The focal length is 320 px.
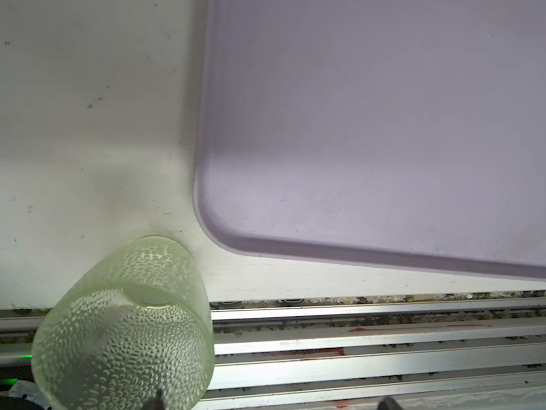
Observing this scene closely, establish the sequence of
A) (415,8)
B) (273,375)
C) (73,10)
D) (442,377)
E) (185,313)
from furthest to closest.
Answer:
(442,377) > (273,375) > (415,8) > (73,10) > (185,313)

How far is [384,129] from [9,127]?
210mm

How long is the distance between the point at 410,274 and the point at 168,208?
0.583 ft

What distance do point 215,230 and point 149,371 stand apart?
8.2cm

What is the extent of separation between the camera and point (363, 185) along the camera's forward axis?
8.34 inches

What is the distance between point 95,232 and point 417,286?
22.8 centimetres

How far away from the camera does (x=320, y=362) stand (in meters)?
0.251

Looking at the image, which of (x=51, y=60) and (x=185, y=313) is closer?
(x=185, y=313)

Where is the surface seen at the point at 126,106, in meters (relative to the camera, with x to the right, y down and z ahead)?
(-0.080, -0.049, 0.180)

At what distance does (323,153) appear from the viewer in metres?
0.202

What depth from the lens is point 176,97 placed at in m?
0.183

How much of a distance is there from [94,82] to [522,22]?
0.246m

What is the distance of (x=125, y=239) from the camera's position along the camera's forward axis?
0.652ft

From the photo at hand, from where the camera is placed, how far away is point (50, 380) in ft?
0.411

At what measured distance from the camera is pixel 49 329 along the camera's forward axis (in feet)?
0.403

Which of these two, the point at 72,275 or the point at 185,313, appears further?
the point at 72,275

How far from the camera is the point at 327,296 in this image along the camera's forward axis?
23.6 cm

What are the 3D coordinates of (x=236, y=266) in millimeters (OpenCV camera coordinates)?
(-24, 39, 217)

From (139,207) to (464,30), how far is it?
8.40 inches

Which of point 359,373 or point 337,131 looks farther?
point 359,373

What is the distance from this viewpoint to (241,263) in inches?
8.52

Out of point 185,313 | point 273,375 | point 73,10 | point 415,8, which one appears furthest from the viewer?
point 273,375

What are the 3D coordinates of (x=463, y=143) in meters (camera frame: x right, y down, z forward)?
(0.123, -0.036, 0.216)
